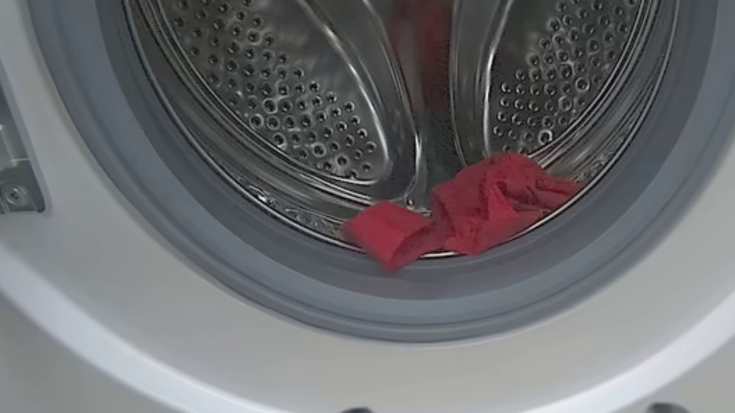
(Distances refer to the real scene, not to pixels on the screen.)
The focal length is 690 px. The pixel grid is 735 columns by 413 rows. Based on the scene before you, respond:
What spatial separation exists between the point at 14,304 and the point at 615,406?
317 mm

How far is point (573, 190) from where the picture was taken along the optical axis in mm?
391

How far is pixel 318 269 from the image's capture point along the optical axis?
0.38m

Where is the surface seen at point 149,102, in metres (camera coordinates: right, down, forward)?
(-0.099, -0.046, 0.352)

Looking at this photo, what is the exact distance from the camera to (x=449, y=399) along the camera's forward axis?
397mm

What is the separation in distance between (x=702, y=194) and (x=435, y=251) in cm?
15.9

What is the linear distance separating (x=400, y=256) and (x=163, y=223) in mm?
130

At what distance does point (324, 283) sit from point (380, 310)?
0.108 feet

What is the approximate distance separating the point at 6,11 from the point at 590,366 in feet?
1.07

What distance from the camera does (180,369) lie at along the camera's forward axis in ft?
1.28

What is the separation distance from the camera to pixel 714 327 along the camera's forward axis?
355 mm

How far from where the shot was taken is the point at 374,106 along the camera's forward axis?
0.67 m

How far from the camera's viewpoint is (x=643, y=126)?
0.35 m

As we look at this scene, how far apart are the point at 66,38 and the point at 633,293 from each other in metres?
0.29

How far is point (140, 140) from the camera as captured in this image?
33.6 cm

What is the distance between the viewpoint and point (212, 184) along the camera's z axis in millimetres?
377

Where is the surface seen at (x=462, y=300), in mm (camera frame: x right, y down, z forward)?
(50, 52, 367)

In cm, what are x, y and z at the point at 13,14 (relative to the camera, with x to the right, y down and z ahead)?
(-14.1, -7.5, 31.6)
